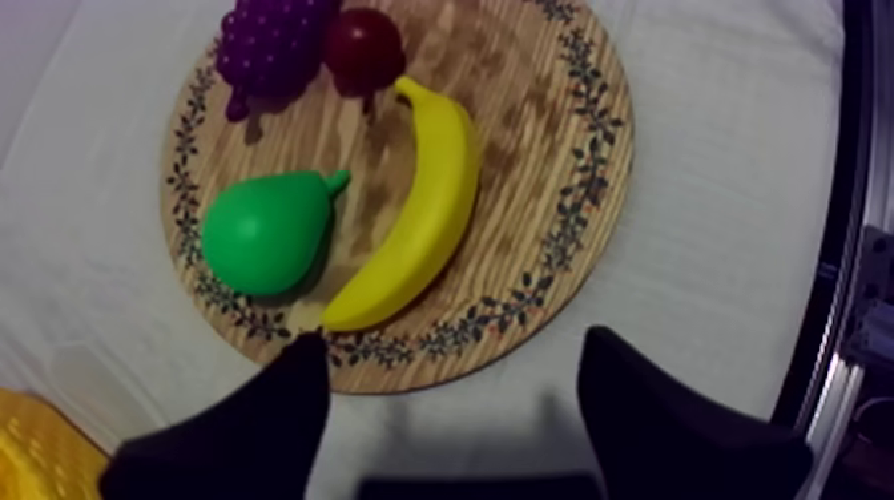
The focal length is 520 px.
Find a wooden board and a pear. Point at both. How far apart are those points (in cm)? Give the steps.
Wooden board: at (532, 160), depth ~ 30.4 cm
Pear: at (266, 233), depth ~ 27.8 cm
Difference in the image plane ~ 15.9 cm
Depth difference = 30.4 - 27.8 = 2.6 cm
Total distance = sqrt(difference in the image plane**2 + depth difference**2) = sqrt(15.9**2 + 2.6**2) = 16.1 cm
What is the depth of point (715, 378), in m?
0.263
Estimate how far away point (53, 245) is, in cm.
38.7
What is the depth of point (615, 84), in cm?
29.4
